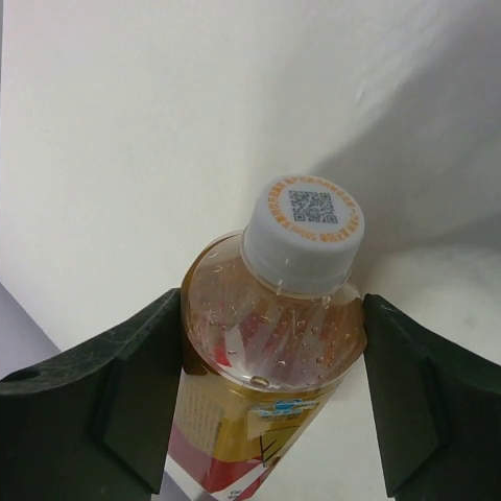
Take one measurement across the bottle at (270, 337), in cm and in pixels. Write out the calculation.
True size ≈ 5.7 cm
Endpoints: (188, 273), (334, 388)
Size in the image = √((334 - 188)² + (388 - 273)²) = 186 px
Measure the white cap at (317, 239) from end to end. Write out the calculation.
True size ≈ 2.8 cm
Endpoints: (252, 214), (354, 254)
Size in the image = √((354 - 252)² + (254 - 214)²) = 110 px
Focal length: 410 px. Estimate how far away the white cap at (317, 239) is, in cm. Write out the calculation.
Distance from the camera = focal length × true size / size in the image = 410 × 2.8 / 110 = 10.4 cm
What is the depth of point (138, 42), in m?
0.184
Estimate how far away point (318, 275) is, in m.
0.106
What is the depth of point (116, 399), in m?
0.083
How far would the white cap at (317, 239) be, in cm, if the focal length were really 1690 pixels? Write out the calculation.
Distance from the camera = focal length × true size / size in the image = 1690 × 2.8 / 110 = 43.0 cm
